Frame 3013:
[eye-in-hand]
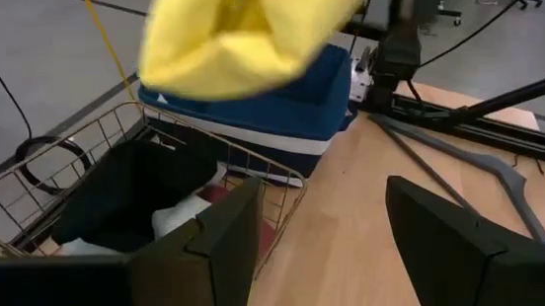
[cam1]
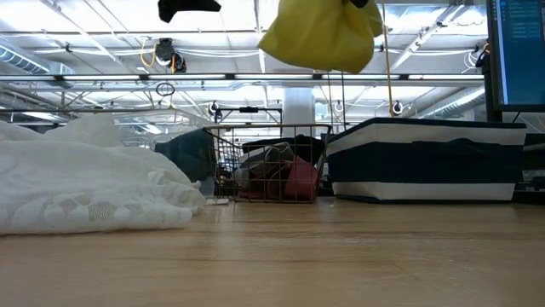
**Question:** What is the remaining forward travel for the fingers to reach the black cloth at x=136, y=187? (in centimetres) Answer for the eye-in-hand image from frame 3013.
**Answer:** Estimated 20.2 cm.

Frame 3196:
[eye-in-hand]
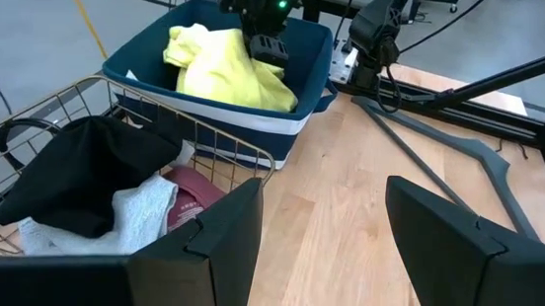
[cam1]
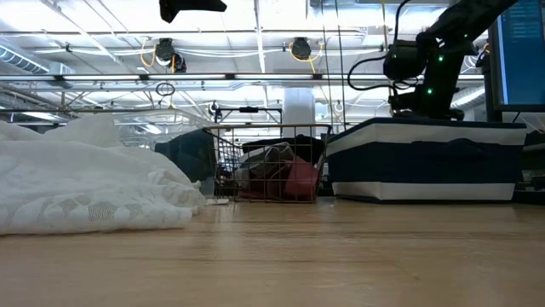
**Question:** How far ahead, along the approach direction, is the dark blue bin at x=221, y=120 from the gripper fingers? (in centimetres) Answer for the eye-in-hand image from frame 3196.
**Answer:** The dark blue bin at x=221, y=120 is 29.0 cm ahead.

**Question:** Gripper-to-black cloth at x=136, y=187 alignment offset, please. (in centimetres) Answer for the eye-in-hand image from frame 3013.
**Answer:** 17.8 cm to the left and 11.7 cm down, then it's aligned.

